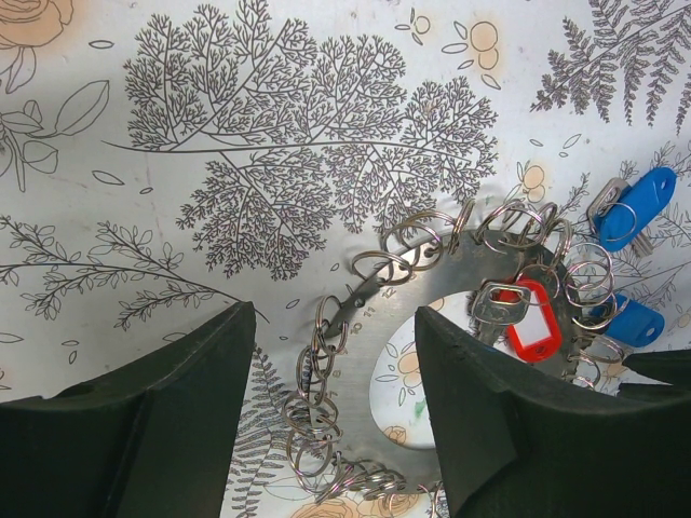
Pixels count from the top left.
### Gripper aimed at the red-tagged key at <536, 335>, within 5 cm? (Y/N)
N

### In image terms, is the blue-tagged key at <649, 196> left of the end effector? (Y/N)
N

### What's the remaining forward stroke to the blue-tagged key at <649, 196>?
~6.6 cm

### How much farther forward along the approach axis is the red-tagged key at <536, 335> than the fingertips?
~1.9 cm

